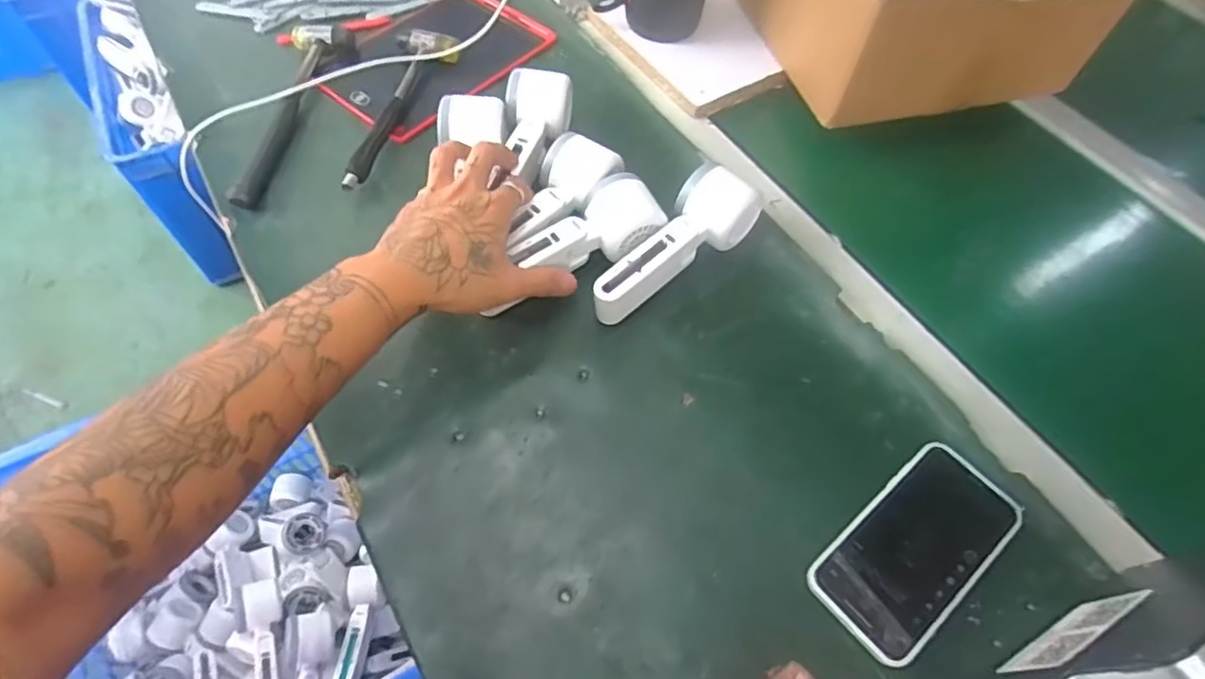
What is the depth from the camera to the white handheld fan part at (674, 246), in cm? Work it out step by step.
Edges: (741, 179), (608, 325)
Physical span parallel to the image plane: about 15.8 cm
Span in pixels = sqrt((741 - 608)^2 + (325 - 179)^2) = 197 px
Focal length: about 640 px
Depth = focal length * physical span / span in pixels = 640 * 15.8 / 197 = 51.3 cm
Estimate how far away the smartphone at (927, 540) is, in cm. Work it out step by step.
Edges: (983, 474), (845, 629)
Physical span parallel to the image plane: about 13.5 cm
Span in pixels = sqrt((983 - 845)^2 + (629 - 474)^2) = 208 px
Depth = focal length * physical span / span in pixels = 640 * 13.5 / 208 = 41.5 cm
